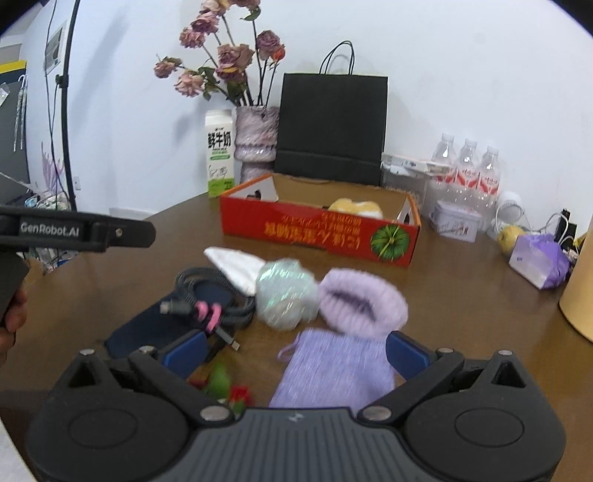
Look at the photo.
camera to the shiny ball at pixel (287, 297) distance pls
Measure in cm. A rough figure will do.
Around 25 centimetres.
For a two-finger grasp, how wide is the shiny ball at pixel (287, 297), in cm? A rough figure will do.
It's about 6 centimetres across.
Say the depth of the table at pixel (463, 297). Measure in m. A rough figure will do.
Depth: 0.34 metres.
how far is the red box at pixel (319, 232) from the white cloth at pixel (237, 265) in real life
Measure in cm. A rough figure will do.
I get 15 centimetres.
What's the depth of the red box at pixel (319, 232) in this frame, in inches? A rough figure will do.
17 inches.
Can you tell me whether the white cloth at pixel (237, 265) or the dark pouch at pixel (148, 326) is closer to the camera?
The nearer one is the dark pouch.
